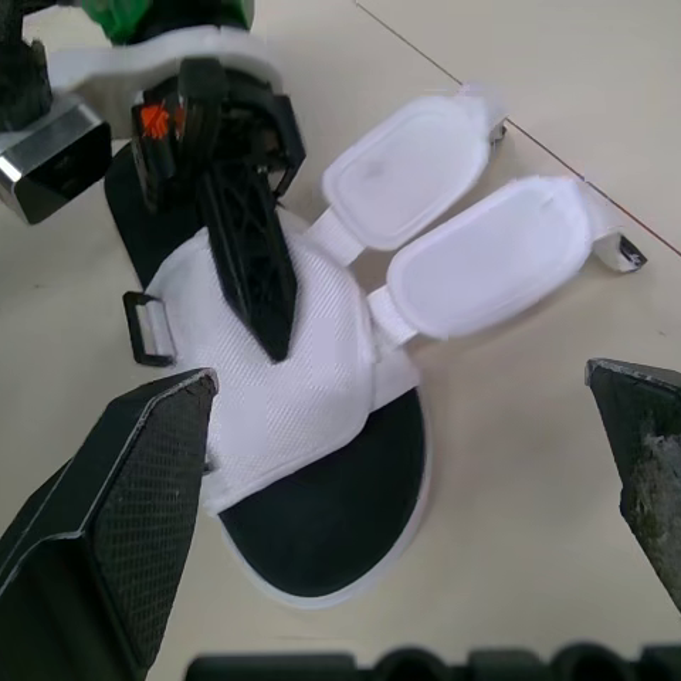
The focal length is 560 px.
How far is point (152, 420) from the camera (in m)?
0.07
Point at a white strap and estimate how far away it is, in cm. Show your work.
Location: (331, 234)
Endpoints: (318, 221), (356, 255)
Size in pixels = sqrt((356 - 318)**2 + (255 - 221)**2) = 51 px
Real size ~ 2.2 cm
Depth = focal length * real size / size in pixels = 560 * 2.2 / 51 = 24.2 cm
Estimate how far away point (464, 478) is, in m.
0.23
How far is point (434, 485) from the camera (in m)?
0.23
